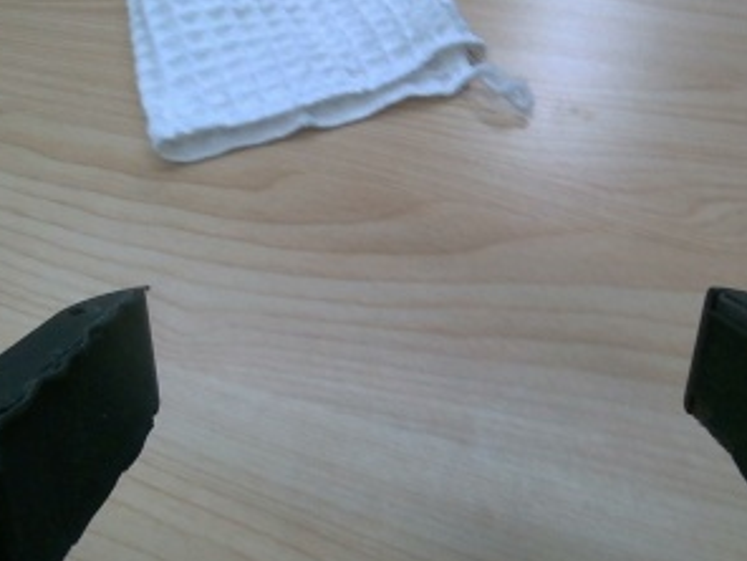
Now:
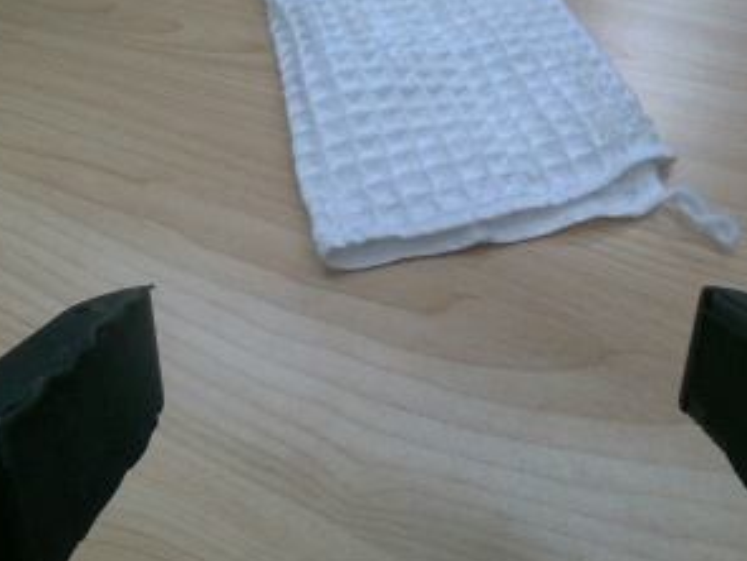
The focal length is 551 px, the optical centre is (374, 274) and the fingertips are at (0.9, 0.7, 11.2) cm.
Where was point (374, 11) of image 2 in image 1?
out of view
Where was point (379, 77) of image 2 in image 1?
[213, 0]
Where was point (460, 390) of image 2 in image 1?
[283, 244]
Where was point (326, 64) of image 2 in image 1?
out of view
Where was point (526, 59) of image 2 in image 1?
out of view
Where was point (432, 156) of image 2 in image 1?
[261, 61]
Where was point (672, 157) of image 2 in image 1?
[479, 44]
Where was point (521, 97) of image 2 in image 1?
[348, 9]
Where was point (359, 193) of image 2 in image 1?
[194, 98]
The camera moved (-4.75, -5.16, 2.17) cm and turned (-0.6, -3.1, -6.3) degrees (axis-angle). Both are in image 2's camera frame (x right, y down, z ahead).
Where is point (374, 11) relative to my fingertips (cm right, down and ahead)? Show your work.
Match in image 1: out of view, so can't triangulate
Depth by eye ~ 26.3 cm
Right of the camera = (x - centre x) * depth / focal length = (374 - 374) * 26.3 / 551 = 0.0 cm
Down from the camera = (y - centre y) * depth / focal length = (11 - 274) * 26.3 / 551 = -12.6 cm
From the fingertips = (right, down, depth) - fingertips = (0.0, -12.6, 26.3) - (0.9, 0.7, 11.2) = (-0.9, -13.3, 15.1) cm
Between the fingers? no
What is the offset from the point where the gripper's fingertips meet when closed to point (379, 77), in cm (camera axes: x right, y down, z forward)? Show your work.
Match in image 1: (213, 0)
Lens distortion: small
With the camera's turn undone = (213, 0) rotated by (0.6, 3.1, 6.3) degrees = (275, -18)
Shift in x = 275 - 379 = -104 px
Pixels from centre = 275 - 374 = -99 px
Depth = (focal length * move right - pixels from centre * move ahead) / shift = (551 * (-4.75) - (-99) * 2.17) / (-104) = (-2617.25 - (-214.83)) / (-104) = -2402.42 / (-104) = 23.1 cm
Right of the camera = (x - centre x) * depth / focal length = (379 - 374) * 23.1 / 551 = 0.2 cm
Down from the camera = (y - centre y) * depth / focal length = (77 - 274) * 23.1 / 551 = -8.3 cm
From the fingertips = (right, down, depth) - fingertips = (0.2, -8.3, 23.1) - (0.9, 0.7, 11.2) = (-0.7, -9.0, 11.9) cm
Between the fingers? no
